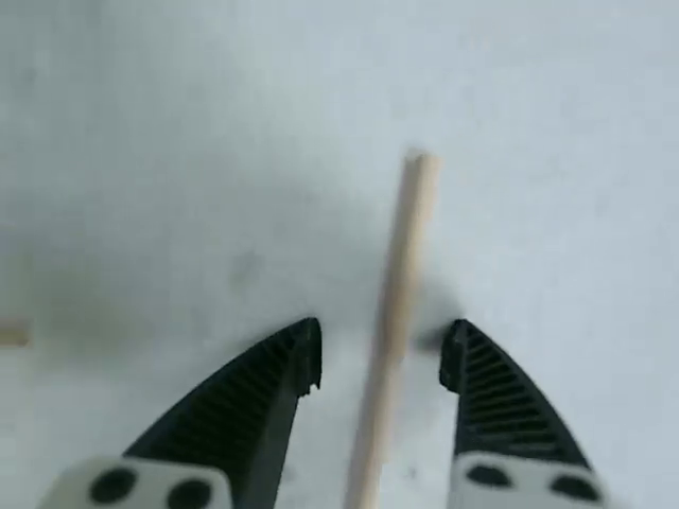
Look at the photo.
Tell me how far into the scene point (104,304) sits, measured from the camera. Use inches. Around 5.4 inches.
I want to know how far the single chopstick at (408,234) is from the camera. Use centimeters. Around 13.6 centimeters.
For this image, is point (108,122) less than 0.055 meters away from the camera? No.
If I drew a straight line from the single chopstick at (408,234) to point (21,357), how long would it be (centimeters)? Around 11.8 centimeters.
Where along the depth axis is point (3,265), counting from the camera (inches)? Around 5.2 inches.
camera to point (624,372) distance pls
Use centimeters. Around 15.4 centimeters.
